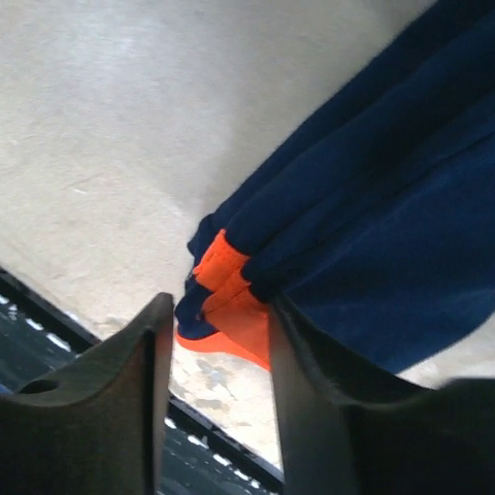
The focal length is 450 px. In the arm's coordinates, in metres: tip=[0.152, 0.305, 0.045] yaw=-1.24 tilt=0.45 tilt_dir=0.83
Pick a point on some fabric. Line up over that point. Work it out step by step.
Fabric: at (456, 191)
Going straight down, the gripper lands at: (221, 300)
Offset right in the picture ≈ 0.067 m
Offset up in the picture ≈ 0.041 m
Picture right, in the arm's axes = (cos(yaw), sin(yaw)) = (cos(-1.24), sin(-1.24)) = (0.325, -0.946)
Picture up, in the arm's axes = (-sin(yaw), cos(yaw)) = (0.946, 0.325)
Move = offset right × picture right + offset up × picture up = 0.067 × (0.325, -0.946) + 0.041 × (0.946, 0.325) = (0.061, -0.050) m
Target = tip + move = (0.152, 0.305) + (0.061, -0.050) = (0.213, 0.255) m
Length of the move = √(0.061² + (-0.050)²) = 0.079 m
Lined up already (within 0.02 m)? 0.079 ≥ 0.02, so no
